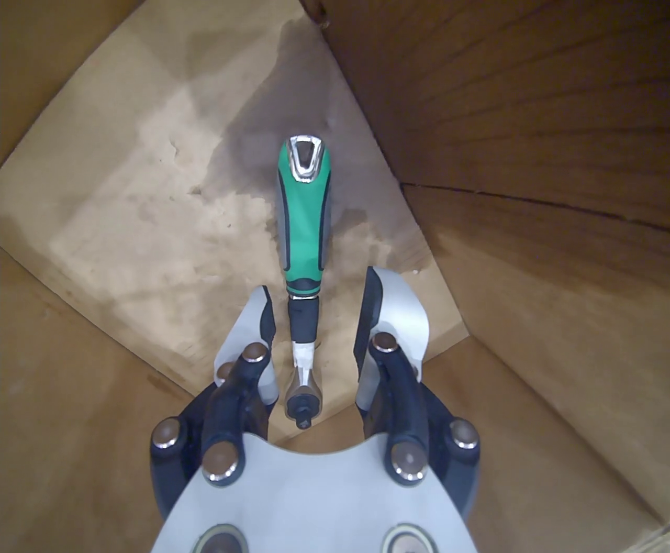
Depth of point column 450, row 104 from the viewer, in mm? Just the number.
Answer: 77
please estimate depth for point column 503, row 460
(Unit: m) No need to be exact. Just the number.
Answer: 0.14
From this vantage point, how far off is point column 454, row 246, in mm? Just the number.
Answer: 140
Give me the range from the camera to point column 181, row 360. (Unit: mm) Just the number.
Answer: 186
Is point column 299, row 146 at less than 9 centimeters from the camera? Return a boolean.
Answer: False
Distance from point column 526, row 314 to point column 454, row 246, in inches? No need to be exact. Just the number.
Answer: 2
